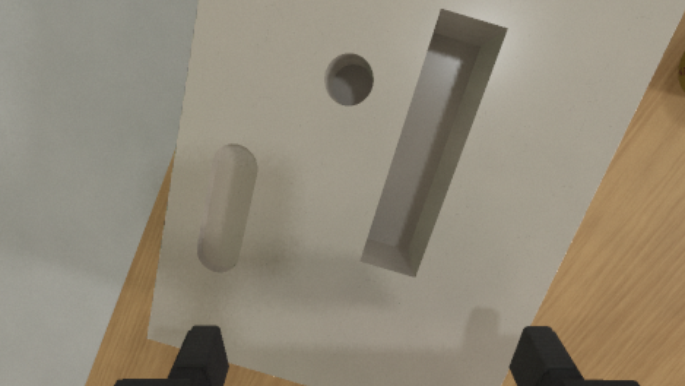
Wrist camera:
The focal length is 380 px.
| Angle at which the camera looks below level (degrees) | 78 degrees |
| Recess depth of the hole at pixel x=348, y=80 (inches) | 1 inch |
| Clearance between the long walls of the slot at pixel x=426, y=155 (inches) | 1 inch |
